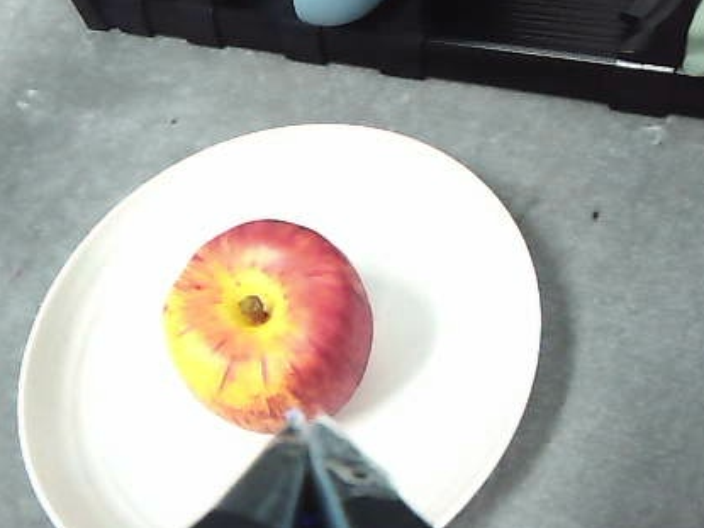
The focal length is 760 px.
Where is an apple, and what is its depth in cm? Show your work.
Position in the image: (267, 309)
Edges: (172, 355), (365, 294)
Size in the image = sqrt((365 - 172)^2 + (355 - 294)^2) = 202 px
Actual size: about 6.6 cm
Distance from the camera = focal length * actual size / size in the image = 760 * 6.6 / 202 = 24.8 cm
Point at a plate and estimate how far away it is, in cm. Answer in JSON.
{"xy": [128, 459], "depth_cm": 29.2}
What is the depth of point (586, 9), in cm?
36.0
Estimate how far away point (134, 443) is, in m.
0.295
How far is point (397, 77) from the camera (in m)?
0.375
